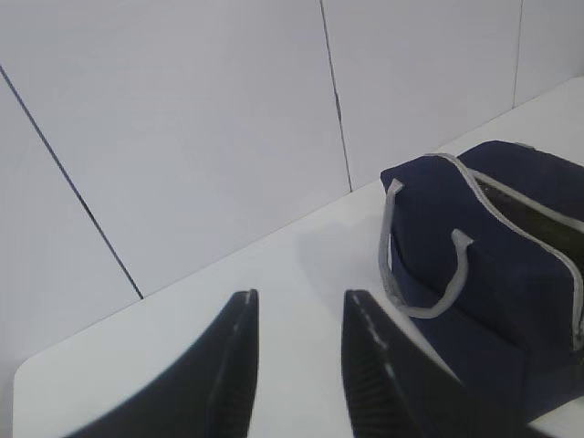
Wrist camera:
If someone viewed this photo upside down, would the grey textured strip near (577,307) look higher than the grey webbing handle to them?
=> yes
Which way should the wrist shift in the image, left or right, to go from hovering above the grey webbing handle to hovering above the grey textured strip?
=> right
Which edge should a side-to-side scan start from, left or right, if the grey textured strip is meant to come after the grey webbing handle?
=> left
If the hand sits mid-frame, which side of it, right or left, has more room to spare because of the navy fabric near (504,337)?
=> left
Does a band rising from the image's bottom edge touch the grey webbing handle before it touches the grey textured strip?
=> no
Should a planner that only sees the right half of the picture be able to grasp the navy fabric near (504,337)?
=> yes
